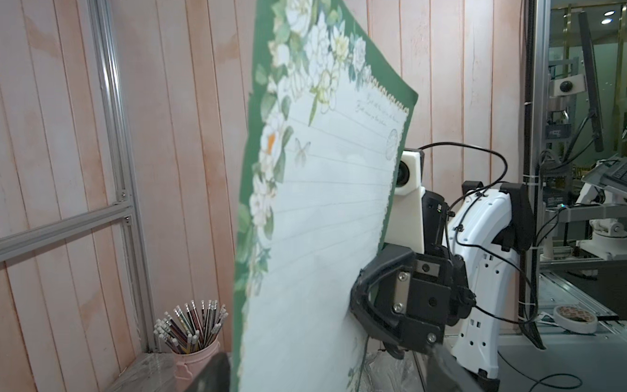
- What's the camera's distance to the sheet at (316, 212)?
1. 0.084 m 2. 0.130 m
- 2. 0.130 m
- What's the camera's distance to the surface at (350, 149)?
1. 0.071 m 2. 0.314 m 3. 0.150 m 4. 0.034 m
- 3. 0.150 m
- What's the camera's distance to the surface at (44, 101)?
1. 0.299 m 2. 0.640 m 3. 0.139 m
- 2. 0.640 m
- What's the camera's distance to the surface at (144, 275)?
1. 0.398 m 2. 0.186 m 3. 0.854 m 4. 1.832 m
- 3. 0.854 m
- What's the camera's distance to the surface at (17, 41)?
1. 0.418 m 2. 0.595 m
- 2. 0.595 m
